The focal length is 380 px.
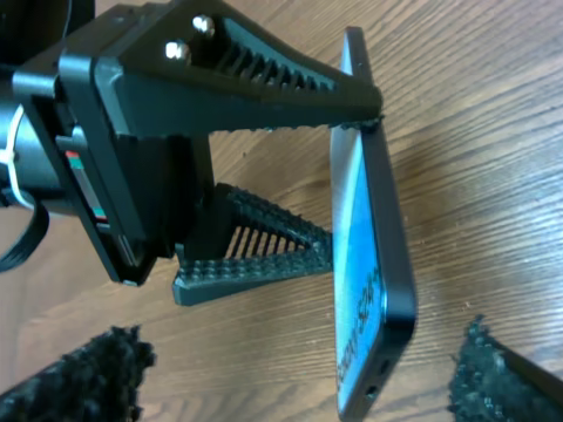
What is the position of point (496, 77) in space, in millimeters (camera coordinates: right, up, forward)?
(144, 89, 244)

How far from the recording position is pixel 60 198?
14.9 centimetres

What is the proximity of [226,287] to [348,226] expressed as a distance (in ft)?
0.235

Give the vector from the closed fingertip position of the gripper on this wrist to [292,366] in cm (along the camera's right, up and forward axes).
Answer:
(0.4, -9.1, 21.3)

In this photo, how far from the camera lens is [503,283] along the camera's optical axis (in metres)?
0.218

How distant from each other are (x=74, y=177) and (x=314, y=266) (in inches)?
3.97

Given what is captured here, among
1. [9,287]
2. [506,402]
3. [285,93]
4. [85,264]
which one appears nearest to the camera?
[506,402]

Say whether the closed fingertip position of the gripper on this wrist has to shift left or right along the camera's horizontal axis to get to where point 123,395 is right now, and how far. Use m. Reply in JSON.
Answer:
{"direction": "left", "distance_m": 0.040}

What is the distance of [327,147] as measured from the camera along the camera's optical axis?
12.99 inches

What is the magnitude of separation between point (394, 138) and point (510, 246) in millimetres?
114

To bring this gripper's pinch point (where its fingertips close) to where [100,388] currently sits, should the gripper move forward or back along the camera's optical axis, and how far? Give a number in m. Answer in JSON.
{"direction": "back", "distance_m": 0.018}

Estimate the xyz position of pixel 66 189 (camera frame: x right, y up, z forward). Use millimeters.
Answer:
(-74, 8, 135)

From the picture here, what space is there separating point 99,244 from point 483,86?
250 mm

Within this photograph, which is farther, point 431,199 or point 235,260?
point 431,199

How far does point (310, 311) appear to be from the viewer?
30.7 cm

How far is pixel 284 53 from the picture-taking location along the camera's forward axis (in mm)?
128

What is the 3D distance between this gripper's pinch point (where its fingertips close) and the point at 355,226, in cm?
3.9

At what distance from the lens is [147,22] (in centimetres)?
11.3

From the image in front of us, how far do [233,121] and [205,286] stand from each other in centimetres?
8.4

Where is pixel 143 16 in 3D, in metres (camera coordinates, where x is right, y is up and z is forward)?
(-0.042, 0.060, 0.119)

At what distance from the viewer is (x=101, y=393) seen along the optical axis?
0.255 feet

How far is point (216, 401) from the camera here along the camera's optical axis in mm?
357

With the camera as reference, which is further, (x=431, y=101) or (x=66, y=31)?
(x=431, y=101)

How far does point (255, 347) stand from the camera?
0.339 meters

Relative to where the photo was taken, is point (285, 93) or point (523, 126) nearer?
point (285, 93)

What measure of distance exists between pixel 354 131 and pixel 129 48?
0.239 feet

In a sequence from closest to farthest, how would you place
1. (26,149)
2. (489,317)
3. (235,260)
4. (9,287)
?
(26,149) < (235,260) < (489,317) < (9,287)
